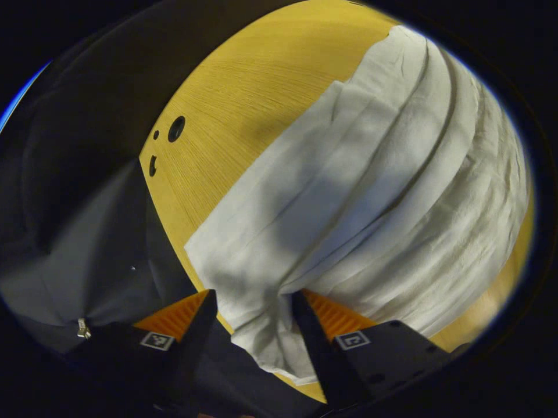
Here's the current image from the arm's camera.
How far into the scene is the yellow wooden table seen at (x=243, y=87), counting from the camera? 20.8 cm.
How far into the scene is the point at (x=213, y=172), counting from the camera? 22.0 cm.
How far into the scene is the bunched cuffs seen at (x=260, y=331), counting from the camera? 13.3 cm.
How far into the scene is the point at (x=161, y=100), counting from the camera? 29.9 cm.
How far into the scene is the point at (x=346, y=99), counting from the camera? 13.2 cm.
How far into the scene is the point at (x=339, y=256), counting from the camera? 12.1 cm.
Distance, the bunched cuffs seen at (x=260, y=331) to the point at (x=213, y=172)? 21.0 cm.
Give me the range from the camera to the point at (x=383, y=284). 10.4 cm.
